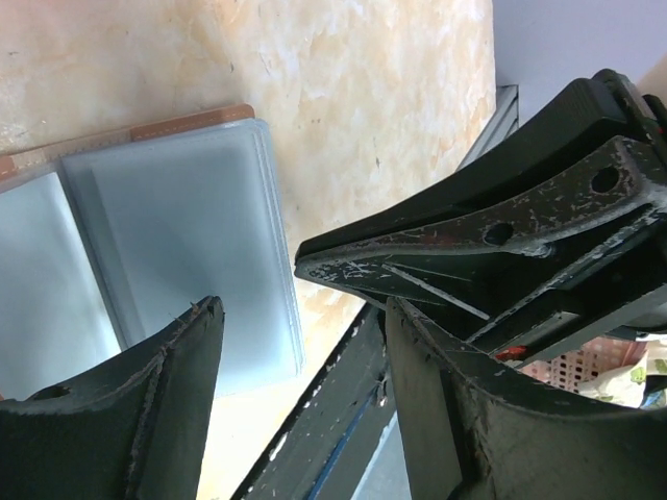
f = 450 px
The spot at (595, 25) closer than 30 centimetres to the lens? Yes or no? No
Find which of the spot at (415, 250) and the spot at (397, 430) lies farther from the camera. The spot at (397, 430)
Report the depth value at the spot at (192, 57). 17.5 centimetres
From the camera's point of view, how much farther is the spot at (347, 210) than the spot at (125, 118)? 13.8 centimetres
